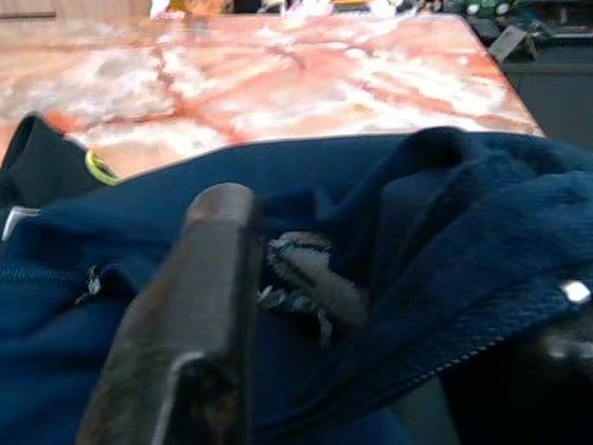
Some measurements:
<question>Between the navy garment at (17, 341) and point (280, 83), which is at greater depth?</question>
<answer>point (280, 83)</answer>
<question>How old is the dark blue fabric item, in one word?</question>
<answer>Unknown</answer>
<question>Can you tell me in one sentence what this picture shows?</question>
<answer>A dark gripper reaches toward a bunched-up navy fabric item with zippers, lying at the near edge of a surface with a reddish-orange and white marbled pattern.</answer>
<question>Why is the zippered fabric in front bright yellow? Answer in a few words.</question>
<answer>It's navy blue, not yellow.</answer>
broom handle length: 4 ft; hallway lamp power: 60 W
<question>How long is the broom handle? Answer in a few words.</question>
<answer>4 ft</answer>
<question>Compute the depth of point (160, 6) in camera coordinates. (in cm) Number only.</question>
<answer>104.5</answer>
